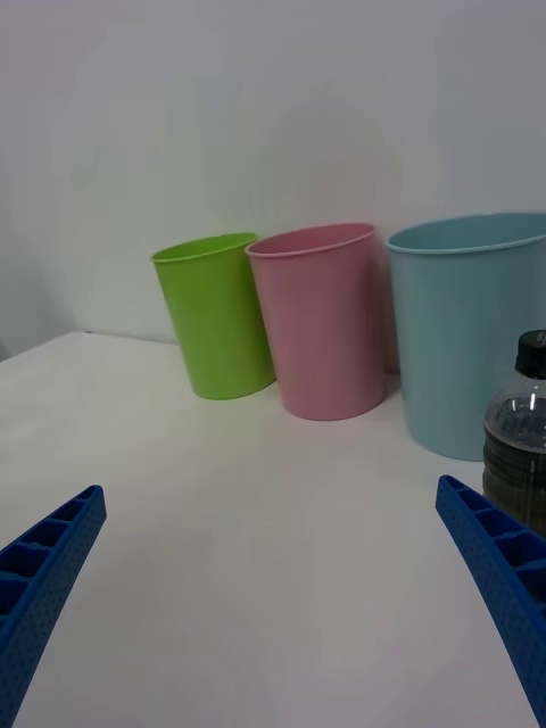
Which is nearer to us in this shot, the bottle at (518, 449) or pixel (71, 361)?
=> the bottle at (518, 449)
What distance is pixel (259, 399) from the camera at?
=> 66.6 cm
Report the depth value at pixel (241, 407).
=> 65.4 cm
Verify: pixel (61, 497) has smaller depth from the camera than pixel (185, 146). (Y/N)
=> Y
